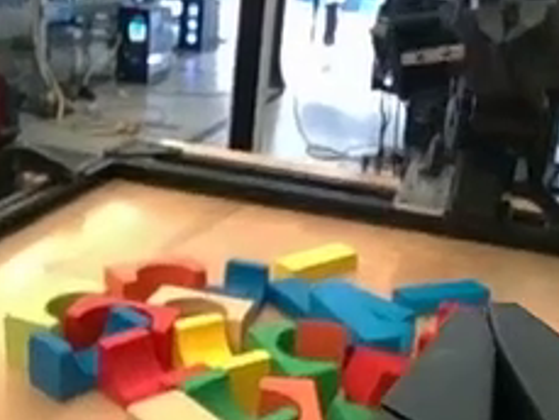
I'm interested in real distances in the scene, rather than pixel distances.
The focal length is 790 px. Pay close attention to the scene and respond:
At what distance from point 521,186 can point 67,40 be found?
5028 millimetres

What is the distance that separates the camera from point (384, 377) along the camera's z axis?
0.423m

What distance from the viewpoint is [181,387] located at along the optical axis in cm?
41.4

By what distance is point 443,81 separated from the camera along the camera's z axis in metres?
0.593

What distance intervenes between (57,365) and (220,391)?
0.087 m

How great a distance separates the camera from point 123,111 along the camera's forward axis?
16.196ft

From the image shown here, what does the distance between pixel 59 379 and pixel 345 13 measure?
15.461ft

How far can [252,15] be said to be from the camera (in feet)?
9.935

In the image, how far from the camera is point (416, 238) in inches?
29.34

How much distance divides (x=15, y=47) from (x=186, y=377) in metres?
5.078

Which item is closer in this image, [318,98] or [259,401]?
[259,401]

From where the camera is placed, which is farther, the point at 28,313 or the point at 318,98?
the point at 318,98

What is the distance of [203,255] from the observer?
0.660 m

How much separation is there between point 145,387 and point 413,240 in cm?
36.0

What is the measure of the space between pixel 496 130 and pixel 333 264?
212 mm

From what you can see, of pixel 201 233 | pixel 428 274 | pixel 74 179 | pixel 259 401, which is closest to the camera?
pixel 259 401

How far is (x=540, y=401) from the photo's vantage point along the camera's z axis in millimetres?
73

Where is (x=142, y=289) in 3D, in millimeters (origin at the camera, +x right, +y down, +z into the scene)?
(-87, 52, 538)

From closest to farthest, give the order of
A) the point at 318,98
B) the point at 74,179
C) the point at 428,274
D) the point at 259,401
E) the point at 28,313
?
the point at 259,401 < the point at 28,313 < the point at 428,274 < the point at 74,179 < the point at 318,98

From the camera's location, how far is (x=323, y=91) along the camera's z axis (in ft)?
16.302

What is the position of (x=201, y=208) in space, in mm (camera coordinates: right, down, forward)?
(-70, -1, 768)

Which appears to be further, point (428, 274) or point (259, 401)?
point (428, 274)

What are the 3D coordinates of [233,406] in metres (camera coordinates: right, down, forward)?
(-0.023, 0.103, 0.422)
